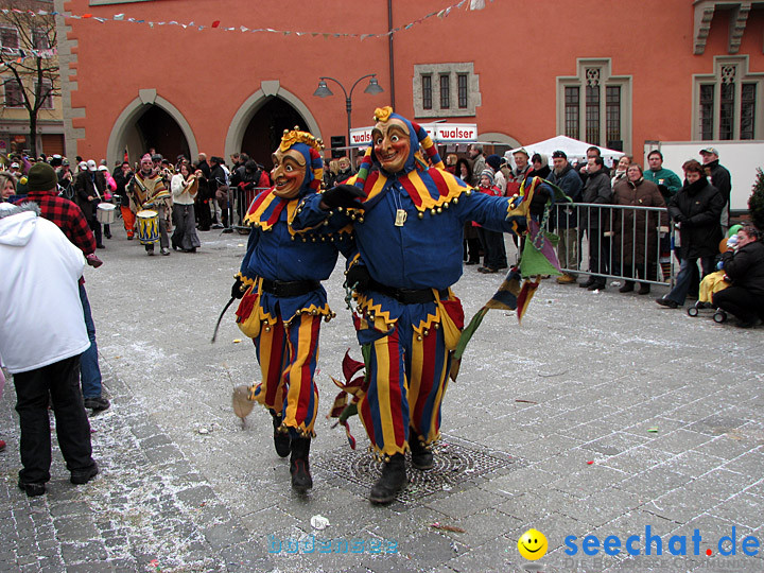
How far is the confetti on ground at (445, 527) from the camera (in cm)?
376.6
